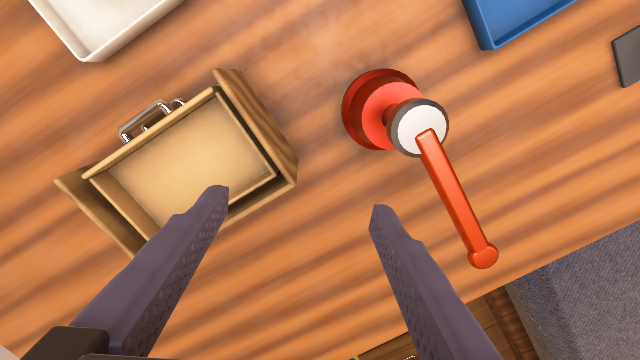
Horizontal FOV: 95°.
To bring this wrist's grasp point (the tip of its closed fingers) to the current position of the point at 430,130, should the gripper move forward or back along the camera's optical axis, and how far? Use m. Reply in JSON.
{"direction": "forward", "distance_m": 0.048}

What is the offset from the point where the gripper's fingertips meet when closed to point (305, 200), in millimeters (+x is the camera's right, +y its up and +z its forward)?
(-8, -10, 212)

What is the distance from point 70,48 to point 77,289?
321 mm

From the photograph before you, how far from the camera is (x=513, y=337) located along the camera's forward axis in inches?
48.58

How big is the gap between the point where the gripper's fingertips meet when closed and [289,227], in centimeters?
23.1

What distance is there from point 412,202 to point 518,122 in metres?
0.157

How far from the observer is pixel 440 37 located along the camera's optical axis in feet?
1.053

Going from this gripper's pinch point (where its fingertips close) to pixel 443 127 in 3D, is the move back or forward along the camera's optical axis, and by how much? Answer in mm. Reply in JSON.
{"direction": "forward", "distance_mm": 49}

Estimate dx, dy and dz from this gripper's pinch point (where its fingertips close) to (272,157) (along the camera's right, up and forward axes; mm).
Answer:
(-31, 36, 93)

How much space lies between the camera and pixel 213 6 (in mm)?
302

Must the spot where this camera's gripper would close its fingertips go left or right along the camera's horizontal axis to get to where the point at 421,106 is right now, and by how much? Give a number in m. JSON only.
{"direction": "right", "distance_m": 0.083}

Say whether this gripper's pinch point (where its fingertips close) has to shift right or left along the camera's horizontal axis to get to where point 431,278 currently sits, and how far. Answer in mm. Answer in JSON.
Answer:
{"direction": "right", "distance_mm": 51}

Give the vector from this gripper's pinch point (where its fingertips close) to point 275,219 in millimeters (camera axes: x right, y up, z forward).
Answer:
(-48, -36, 219)

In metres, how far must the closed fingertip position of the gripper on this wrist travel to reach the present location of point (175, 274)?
0.083

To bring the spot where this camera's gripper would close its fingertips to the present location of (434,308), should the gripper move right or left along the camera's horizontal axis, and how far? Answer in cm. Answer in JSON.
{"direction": "right", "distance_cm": 4.7}

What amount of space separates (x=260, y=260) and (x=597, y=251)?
0.915 meters

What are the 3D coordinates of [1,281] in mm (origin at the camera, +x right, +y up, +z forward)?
(-432, -138, 400)

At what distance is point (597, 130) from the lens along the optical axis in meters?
0.364

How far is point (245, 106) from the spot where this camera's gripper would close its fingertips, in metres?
0.129

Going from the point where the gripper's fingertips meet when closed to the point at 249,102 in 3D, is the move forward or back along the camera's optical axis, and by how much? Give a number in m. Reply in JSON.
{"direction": "forward", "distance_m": 0.108}
